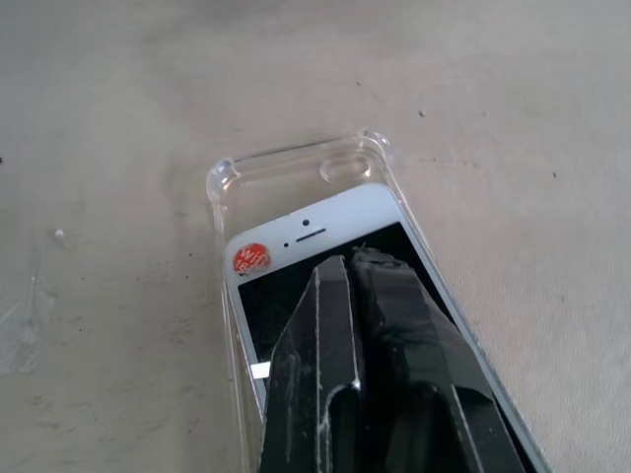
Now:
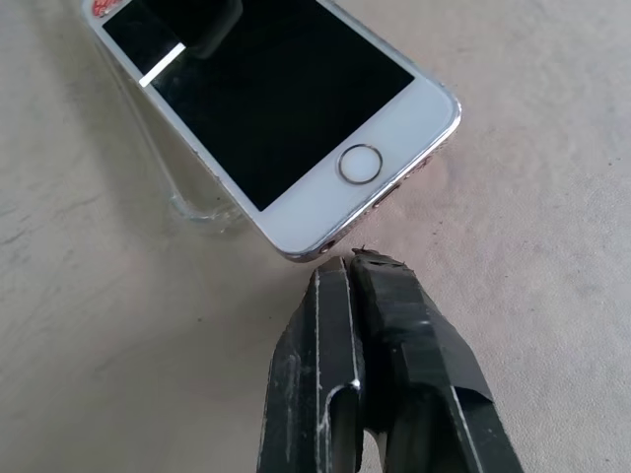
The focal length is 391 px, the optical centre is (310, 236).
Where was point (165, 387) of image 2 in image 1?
out of view
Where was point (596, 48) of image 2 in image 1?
out of view
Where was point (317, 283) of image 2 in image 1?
on the gripper
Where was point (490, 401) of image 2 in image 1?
on the gripper
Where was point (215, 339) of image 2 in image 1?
out of view
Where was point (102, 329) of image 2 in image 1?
out of view
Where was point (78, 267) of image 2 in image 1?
out of view
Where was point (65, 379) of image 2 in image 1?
out of view
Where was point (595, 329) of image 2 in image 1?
out of view
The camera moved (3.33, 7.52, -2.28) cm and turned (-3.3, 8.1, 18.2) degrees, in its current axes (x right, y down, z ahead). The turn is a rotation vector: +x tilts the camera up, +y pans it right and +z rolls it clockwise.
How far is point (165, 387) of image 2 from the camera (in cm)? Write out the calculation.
Match in image 1: out of view, so can't triangulate
Depth by eye ~ 9.8 cm
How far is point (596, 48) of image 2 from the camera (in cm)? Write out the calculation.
Match in image 1: out of view, so can't triangulate
Depth by eye ~ 12.0 cm
